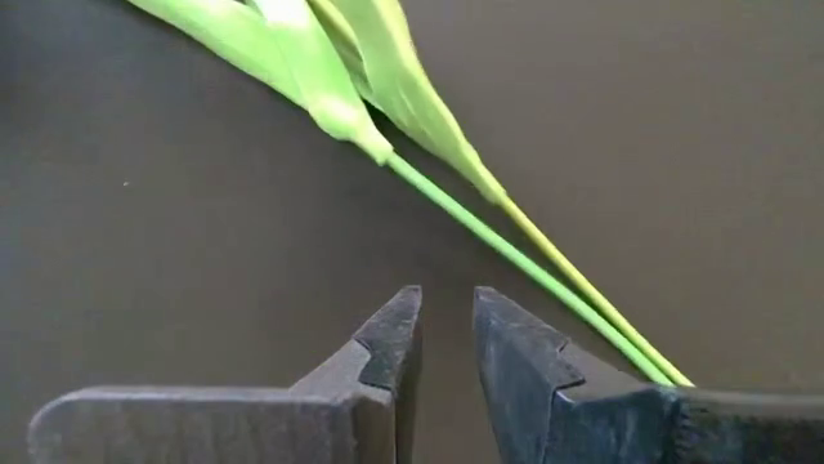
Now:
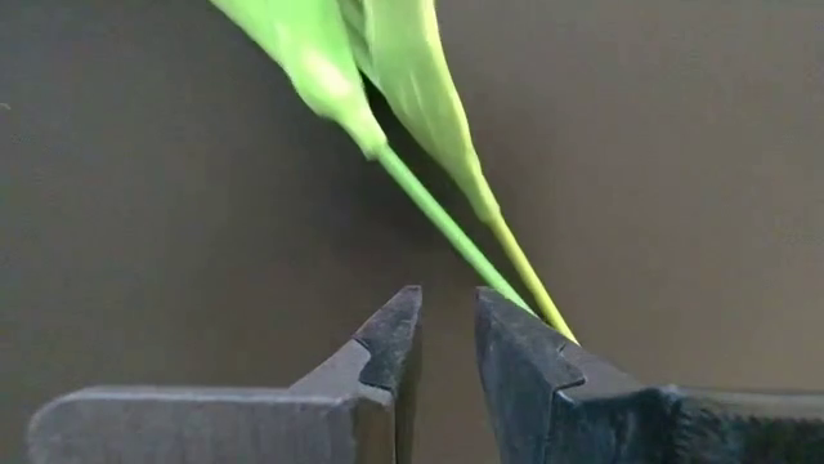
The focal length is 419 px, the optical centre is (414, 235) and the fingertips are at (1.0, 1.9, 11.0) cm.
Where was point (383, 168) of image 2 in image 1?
[395, 172]
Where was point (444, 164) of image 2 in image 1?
[446, 158]
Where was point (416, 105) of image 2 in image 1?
[411, 114]
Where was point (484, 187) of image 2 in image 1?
[486, 174]
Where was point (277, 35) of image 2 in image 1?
[298, 87]
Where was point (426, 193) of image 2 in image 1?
[436, 188]
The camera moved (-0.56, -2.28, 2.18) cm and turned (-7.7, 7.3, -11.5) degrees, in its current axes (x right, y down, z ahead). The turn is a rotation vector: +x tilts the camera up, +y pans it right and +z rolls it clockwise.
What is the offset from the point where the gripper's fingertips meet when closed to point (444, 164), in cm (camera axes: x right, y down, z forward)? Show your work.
In image 1: (446, 158)
Lens distortion: small
Without the rotation = (446, 158) rotated by (7.7, -7.3, 11.5) degrees = (414, 102)
Disparity in y = 102 - 164 = -62 px
Pixels from centre = 102 - 235 = -133 px
Depth = (focal length × move down - pixels from centre × move ahead) / disparity = (419 × (-2.28) - (-133) × 2.18) / (-62) = (-955.32 - (-289.94)) / (-62) = -665.38 / (-62) = 10.7 cm
Right of the camera = (x - centre x) × depth / focal length = (444 - 414) × 10.7 / 419 = 0.8 cm
Down from the camera = (y - centre y) × depth / focal length = (164 - 235) × 10.7 / 419 = -1.8 cm
Offset = (right, down, depth) - fingertips = (0.8, -1.8, 10.7) - (1.0, 1.9, 11.0) = (-0.2, -3.7, -0.3) cm
Between the fingers? no
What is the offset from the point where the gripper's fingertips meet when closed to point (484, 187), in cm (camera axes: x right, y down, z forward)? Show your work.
In image 1: (486, 174)
Lens distortion: small
Without the rotation = (486, 174) rotated by (7.7, -7.3, 11.5) degrees = (450, 127)
Disparity in y = 127 - 187 = -60 px
Pixels from centre = 127 - 235 = -108 px
Depth = (focal length × move down - pixels from centre × move ahead) / disparity = (419 × (-2.28) - (-108) × 2.18) / (-60) = (-955.32 - (-235.44)) / (-60) = -719.88 / (-60) = 12.0 cm
Right of the camera = (x - centre x) × depth / focal length = (484 - 414) × 12.0 / 419 = 2.0 cm
Down from the camera = (y - centre y) × depth / focal length = (187 - 235) × 12.0 / 419 = -1.4 cm
Offset = (right, down, depth) - fingertips = (2.0, -1.4, 12.0) - (1.0, 1.9, 11.0) = (1.0, -3.3, 1.0) cm
Between the fingers? no
